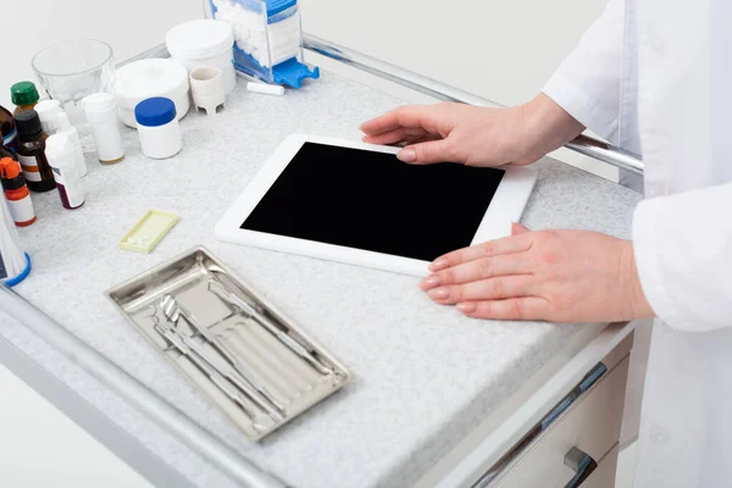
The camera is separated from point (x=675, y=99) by 113.5 centimetres.
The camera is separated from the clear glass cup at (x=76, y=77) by 135.8 centimetres.
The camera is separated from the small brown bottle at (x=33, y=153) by 126.5 centimetres.
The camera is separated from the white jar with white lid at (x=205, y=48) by 140.8 centimetres.
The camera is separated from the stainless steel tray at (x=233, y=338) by 114.3 centimetres.
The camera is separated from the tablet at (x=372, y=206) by 125.4 centimetres.
